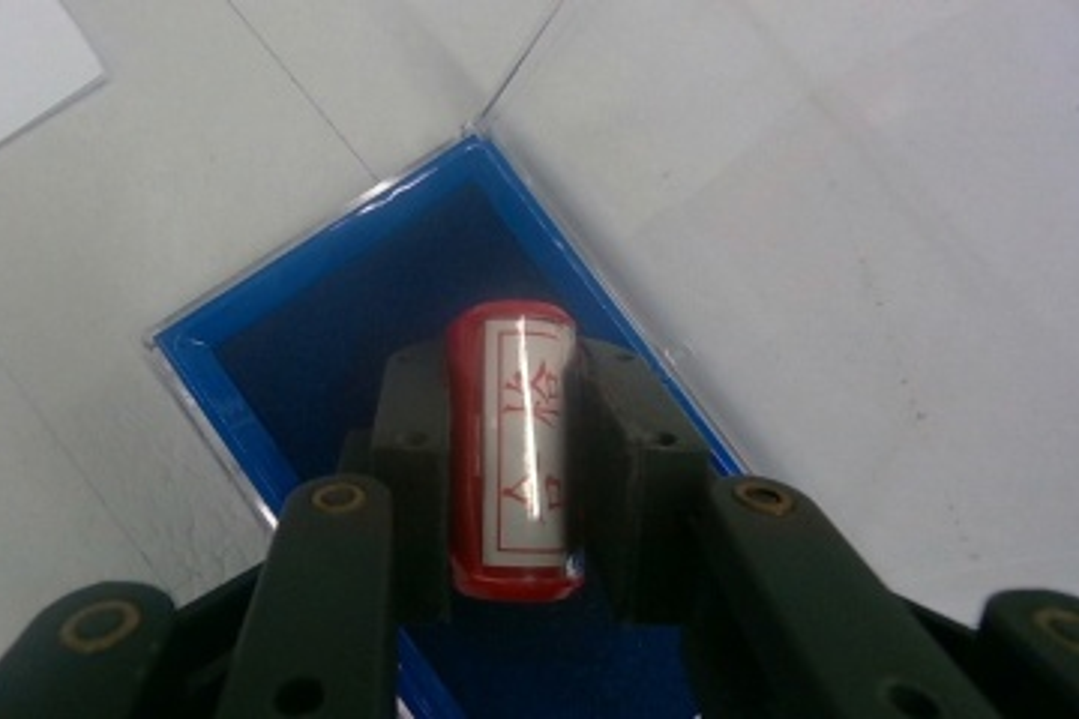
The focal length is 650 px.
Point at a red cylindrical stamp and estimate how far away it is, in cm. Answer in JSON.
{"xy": [511, 337], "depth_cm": 9.2}
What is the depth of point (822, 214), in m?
0.17
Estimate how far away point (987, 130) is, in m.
0.18
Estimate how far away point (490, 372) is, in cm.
9.1
